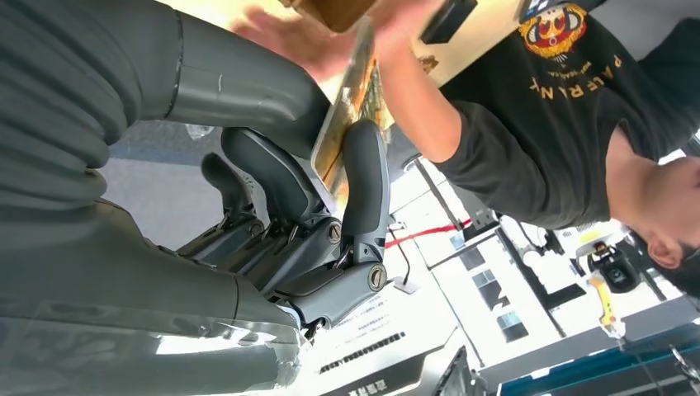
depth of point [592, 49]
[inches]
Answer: 21.7 inches.
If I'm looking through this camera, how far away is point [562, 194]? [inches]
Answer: 20.6 inches.
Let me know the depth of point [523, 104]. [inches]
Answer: 21.4 inches.
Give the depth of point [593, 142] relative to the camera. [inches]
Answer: 21.1 inches.
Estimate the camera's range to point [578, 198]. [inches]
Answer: 21.1 inches.
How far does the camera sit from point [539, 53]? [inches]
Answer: 22.0 inches.
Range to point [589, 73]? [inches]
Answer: 21.7 inches.
